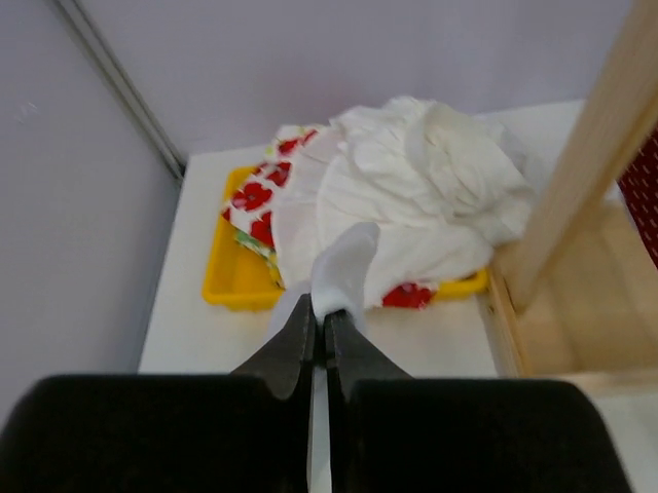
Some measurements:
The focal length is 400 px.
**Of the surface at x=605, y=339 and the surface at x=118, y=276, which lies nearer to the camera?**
Closer: the surface at x=605, y=339

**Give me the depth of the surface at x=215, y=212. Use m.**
I'd say 0.693 m.

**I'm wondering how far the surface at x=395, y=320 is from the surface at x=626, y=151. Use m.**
The distance is about 0.336 m.

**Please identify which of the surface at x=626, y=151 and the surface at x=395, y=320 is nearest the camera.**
The surface at x=626, y=151, by the look of it.

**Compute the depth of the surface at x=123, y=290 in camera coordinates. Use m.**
Roughly 0.623 m.

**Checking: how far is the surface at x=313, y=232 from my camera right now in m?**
Its depth is about 0.518 m.

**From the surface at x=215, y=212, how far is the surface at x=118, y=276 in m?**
approx 0.184 m

